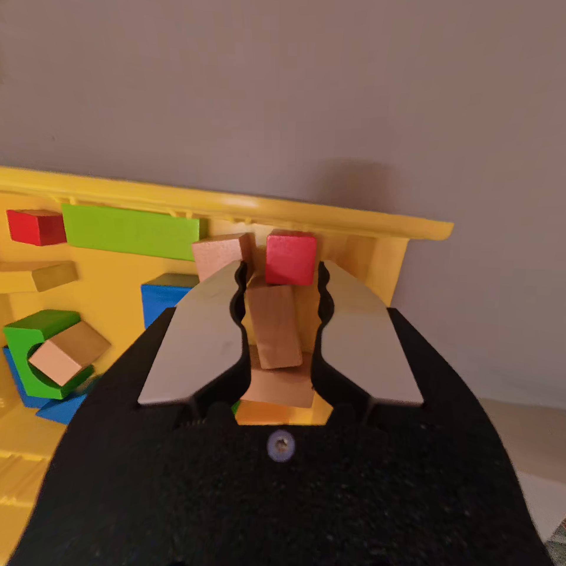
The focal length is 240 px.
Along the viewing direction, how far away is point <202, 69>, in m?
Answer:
0.142 m
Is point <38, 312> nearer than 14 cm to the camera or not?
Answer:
no
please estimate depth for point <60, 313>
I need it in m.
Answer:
0.187 m
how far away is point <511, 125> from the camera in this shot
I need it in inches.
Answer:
5.6 in
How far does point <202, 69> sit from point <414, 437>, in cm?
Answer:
20.0 cm
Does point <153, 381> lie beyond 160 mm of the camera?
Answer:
no
